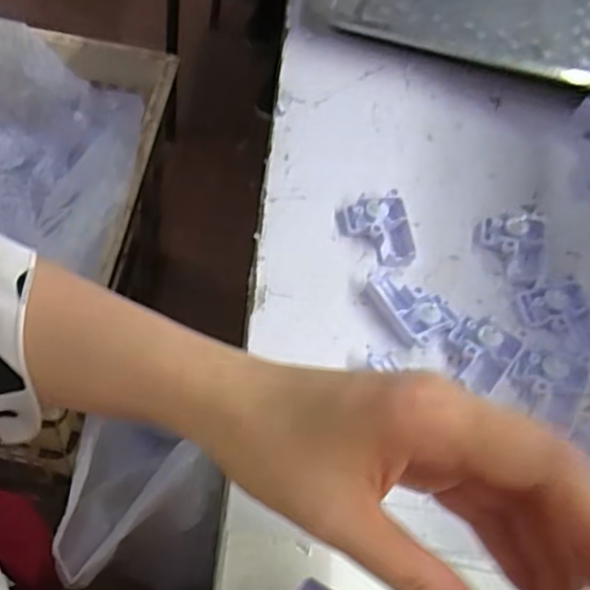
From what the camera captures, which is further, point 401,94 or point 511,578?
point 401,94

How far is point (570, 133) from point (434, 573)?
392 mm

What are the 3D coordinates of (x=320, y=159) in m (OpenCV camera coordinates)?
(0.011, -0.084, 0.442)

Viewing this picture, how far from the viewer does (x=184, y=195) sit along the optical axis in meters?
1.285

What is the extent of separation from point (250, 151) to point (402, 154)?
3.811ft

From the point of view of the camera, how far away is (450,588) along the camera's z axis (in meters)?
0.187

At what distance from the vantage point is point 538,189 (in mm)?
463

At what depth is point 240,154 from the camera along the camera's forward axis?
5.120ft

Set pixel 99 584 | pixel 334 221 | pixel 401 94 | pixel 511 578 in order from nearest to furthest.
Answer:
pixel 511 578 < pixel 334 221 < pixel 401 94 < pixel 99 584

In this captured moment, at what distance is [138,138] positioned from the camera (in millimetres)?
879

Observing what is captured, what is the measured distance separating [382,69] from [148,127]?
480 mm

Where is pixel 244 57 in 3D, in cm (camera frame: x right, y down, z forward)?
(-14.8, -57.4, 169.1)

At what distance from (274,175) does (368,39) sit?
0.458 feet

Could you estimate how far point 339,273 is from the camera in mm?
391

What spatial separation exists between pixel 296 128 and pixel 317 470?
31.0cm

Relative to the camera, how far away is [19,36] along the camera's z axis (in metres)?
0.939

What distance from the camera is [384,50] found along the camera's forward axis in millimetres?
504

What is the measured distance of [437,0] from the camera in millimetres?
562

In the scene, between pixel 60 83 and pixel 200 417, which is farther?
pixel 60 83

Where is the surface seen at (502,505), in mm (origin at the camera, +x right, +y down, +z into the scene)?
(71, 75, 224)

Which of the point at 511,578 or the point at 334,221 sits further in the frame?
the point at 334,221

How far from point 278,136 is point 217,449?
0.276 meters

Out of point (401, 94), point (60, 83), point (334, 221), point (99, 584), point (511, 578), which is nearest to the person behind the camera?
point (511, 578)
